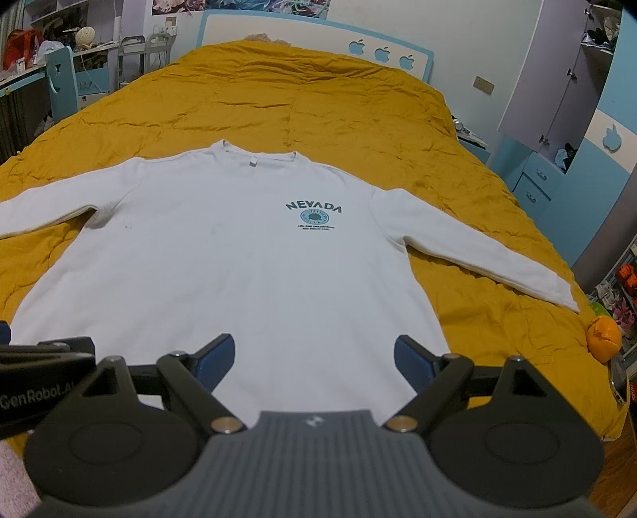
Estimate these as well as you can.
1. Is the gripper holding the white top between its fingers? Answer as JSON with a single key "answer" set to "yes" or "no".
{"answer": "no"}
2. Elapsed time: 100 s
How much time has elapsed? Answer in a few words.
100 s
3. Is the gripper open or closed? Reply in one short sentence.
The gripper is open.
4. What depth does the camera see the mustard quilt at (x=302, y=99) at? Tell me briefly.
The depth is 119.7 centimetres.
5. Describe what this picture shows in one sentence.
A black gripper with blue tips is in front of a white long-sleeved top laid out on a bed with a mustard-yellow cover, in a bedroom with blue and white furniture.
